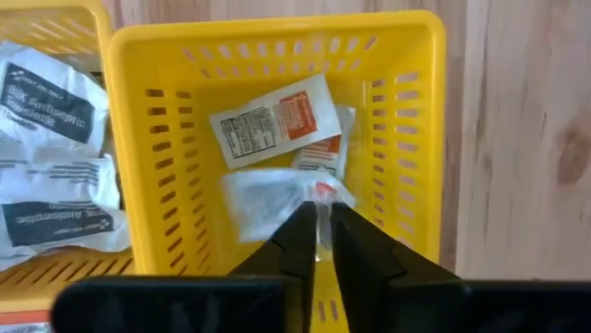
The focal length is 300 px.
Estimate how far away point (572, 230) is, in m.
0.180
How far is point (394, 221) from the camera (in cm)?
14.0
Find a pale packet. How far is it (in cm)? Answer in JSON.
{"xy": [263, 200], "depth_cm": 15.7}
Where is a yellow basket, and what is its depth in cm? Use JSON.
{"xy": [405, 139], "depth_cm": 12.4}
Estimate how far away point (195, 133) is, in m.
0.157
